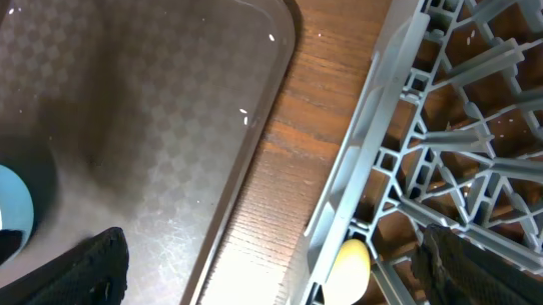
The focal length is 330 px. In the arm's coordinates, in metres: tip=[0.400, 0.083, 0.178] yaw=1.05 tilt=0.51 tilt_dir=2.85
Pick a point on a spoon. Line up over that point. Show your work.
Spoon: at (345, 286)
Going straight down, the gripper lands at: (295, 191)
Gap right in the image ≈ 0.038 m
Gap up in the image ≈ -0.067 m
Image right, in the arm's axes = (cos(yaw), sin(yaw)) = (cos(1.05), sin(1.05)) = (0.498, 0.867)
Image up, in the arm's axes = (-sin(yaw), cos(yaw)) = (-0.867, 0.498)
Move = gap right * image right + gap up * image up = 0.038 * (0.498, 0.867) + (-0.067) * (-0.867, 0.498) = (0.077, 0.000) m
Target = tip + move = (0.400, 0.083) + (0.077, 0.000) = (0.477, 0.083) m
Length of the move = sqrt(0.077^2 + 0.000^2) = 0.077 m
Lined up before the move (within 0.02 m)? 0.077 >= 0.02, so no
